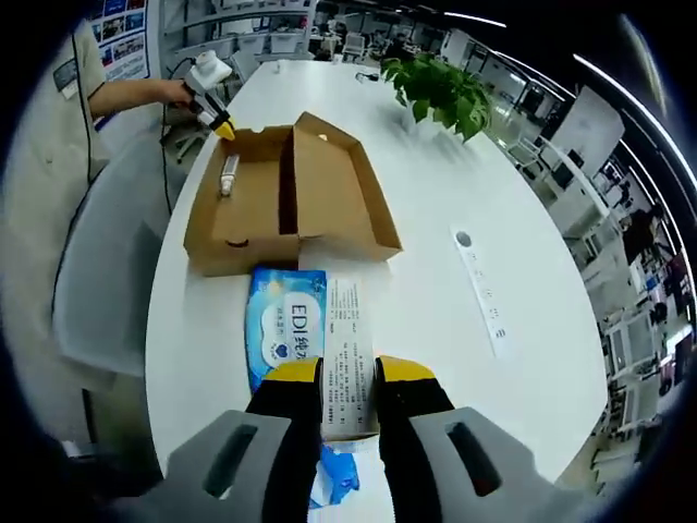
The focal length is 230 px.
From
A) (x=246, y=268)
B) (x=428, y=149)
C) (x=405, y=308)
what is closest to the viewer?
(x=246, y=268)

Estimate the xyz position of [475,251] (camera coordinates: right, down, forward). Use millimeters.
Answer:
(267, -13, 437)

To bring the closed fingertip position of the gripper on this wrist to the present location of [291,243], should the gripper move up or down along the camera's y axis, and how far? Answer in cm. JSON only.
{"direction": "up", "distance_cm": 7.2}

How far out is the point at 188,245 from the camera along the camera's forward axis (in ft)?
0.78

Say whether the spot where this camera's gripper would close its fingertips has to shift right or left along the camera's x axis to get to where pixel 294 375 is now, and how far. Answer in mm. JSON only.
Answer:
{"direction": "left", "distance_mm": 35}

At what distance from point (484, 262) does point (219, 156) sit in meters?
0.58

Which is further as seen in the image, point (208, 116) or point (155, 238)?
point (155, 238)

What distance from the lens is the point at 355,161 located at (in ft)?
1.55

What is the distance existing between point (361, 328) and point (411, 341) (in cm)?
22.2

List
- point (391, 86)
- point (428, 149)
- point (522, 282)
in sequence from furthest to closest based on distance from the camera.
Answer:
point (391, 86)
point (428, 149)
point (522, 282)

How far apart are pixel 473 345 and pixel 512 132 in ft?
16.22

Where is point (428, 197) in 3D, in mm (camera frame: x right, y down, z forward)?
(181, -137, 496)

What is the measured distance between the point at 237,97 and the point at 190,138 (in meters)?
1.41

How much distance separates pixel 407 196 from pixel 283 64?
1.15 m

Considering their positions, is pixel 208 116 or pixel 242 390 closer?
pixel 242 390

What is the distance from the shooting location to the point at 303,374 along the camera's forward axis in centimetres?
8.8

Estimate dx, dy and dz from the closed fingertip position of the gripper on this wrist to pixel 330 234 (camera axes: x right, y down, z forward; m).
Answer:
(-0.033, -0.080, 0.131)

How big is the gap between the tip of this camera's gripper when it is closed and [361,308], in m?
0.03

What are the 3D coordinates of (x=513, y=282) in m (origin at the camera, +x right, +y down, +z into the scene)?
(0.364, 0.057, 0.415)

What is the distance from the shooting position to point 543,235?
551mm

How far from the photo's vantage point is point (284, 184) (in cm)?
42.9

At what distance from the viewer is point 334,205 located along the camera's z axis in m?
0.36

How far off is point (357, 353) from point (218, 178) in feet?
1.37

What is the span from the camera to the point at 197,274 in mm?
304

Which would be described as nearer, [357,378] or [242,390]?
[357,378]

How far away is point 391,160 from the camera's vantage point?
1.809 feet

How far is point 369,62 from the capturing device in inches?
149.89
